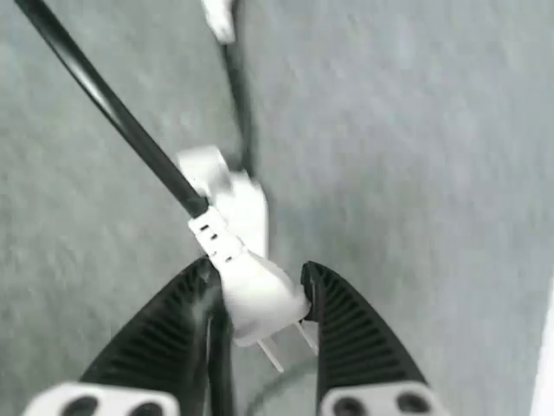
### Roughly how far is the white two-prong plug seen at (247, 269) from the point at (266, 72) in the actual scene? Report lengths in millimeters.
146 millimetres.

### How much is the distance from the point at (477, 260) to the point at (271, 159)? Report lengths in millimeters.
203 millimetres.

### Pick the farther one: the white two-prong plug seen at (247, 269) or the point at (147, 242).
The point at (147, 242).

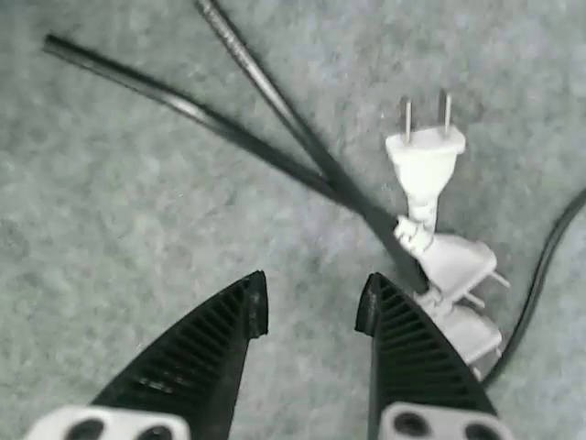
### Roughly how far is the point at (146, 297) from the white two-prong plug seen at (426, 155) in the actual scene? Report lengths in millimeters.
121 millimetres.

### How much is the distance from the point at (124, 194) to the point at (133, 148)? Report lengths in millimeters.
18 millimetres.

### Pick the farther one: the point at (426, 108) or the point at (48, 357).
The point at (48, 357).

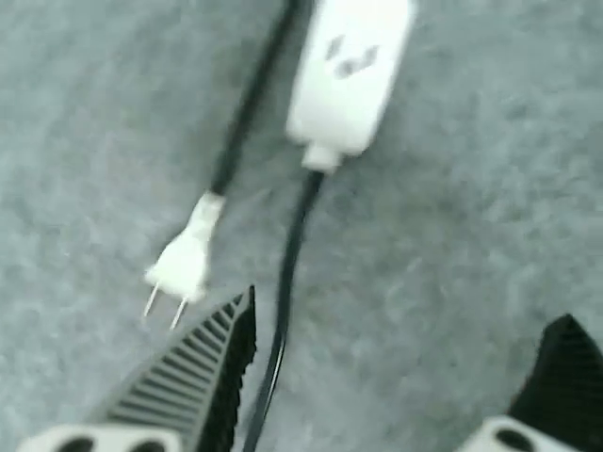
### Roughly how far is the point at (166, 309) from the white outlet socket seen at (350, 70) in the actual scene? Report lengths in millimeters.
122 millimetres.

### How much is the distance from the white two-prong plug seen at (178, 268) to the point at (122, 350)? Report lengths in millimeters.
50 millimetres.

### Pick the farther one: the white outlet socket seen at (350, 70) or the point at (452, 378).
The point at (452, 378).

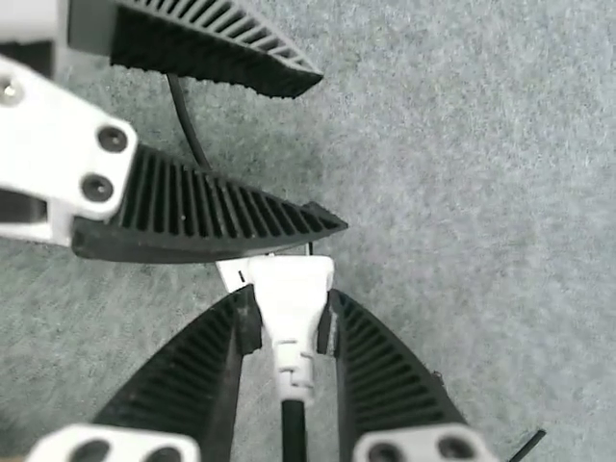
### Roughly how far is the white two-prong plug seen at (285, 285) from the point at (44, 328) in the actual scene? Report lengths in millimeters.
172 millimetres.

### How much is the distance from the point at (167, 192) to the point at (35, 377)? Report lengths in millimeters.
190 millimetres.

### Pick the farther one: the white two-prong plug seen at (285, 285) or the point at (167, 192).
The white two-prong plug seen at (285, 285).

